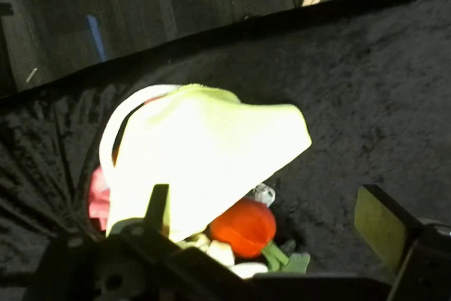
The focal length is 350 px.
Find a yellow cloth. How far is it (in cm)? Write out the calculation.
Position in the image: (209, 144)
Edges: (118, 154), (272, 174)
Apparent size = √((272 - 118)² + (174 - 154)²) = 155 px
Physical size ≈ 18.3 cm
Distance from the camera = focal length × physical size / apparent size = 350 × 18.3 / 155 = 41.3 cm
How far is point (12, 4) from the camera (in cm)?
122.0
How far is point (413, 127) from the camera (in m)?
0.452
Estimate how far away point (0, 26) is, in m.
1.253
